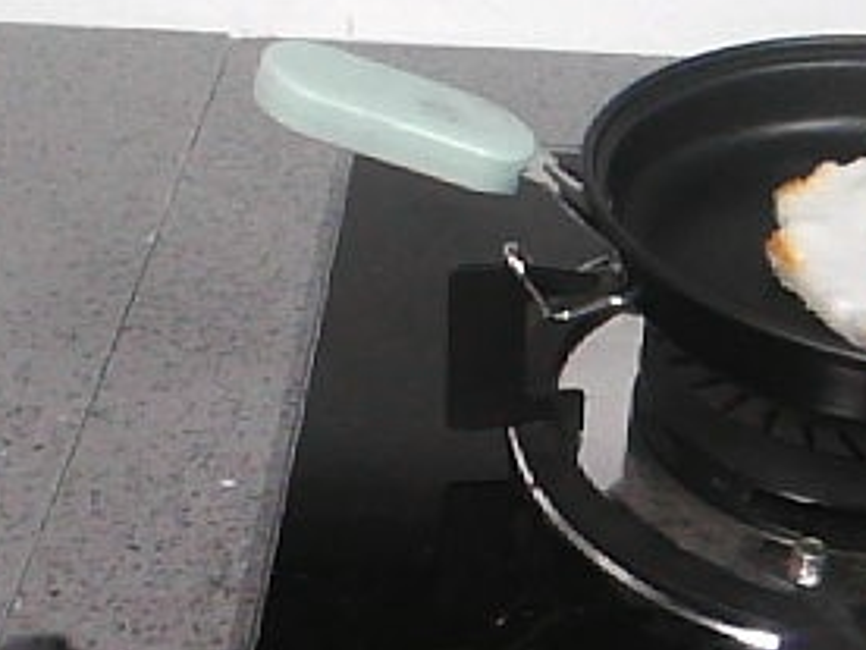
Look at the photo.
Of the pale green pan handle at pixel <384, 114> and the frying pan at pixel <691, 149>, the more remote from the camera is the frying pan.
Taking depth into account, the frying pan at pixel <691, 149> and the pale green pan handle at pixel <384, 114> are 0.11 m apart.
